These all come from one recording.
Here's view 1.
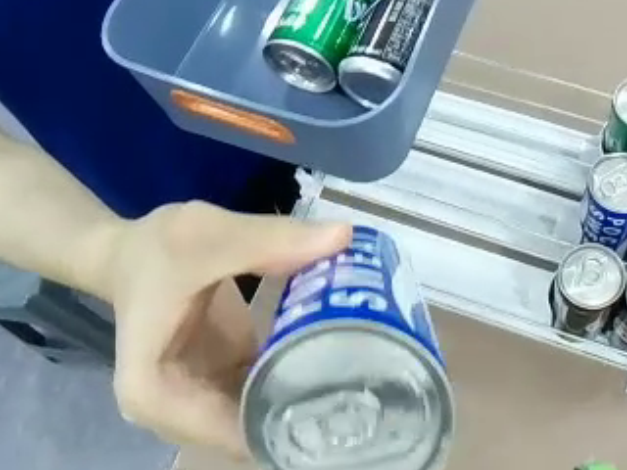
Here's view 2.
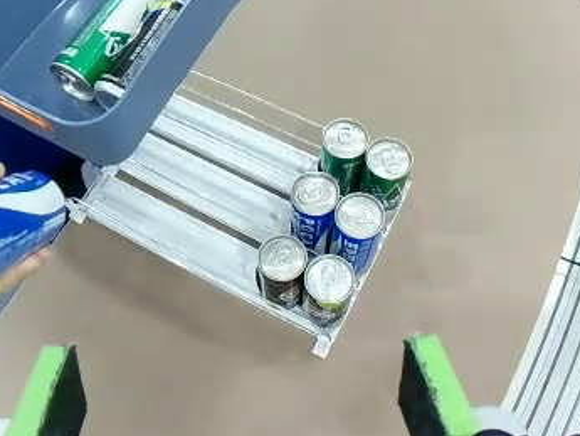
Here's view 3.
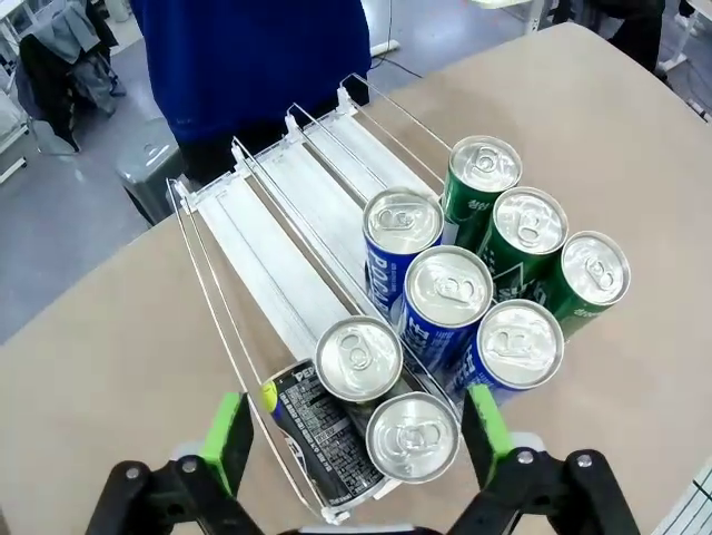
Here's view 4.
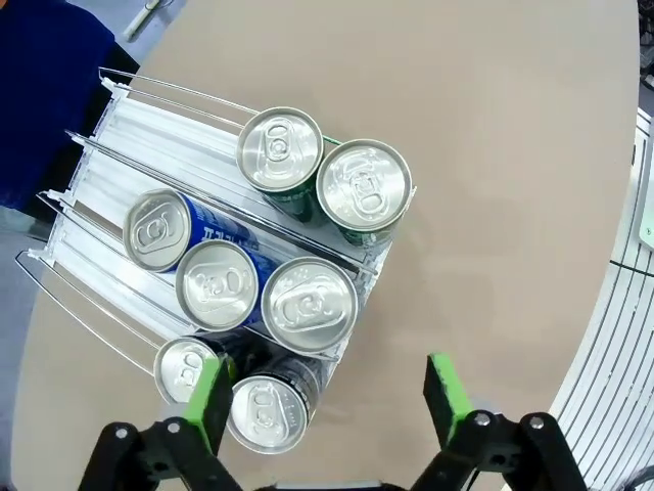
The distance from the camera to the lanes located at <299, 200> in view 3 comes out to 0.426 m.
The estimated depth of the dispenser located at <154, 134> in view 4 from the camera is 0.366 m.
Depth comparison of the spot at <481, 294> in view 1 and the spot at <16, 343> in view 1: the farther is the spot at <16, 343> in view 1.
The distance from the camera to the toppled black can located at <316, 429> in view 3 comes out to 0.270 m.
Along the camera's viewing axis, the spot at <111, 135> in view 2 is 0.480 m out.
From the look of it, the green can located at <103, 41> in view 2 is 0.518 m from the camera.
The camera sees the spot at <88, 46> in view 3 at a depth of 1.440 m.
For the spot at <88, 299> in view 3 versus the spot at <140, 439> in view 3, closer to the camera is the spot at <140, 439> in view 3.
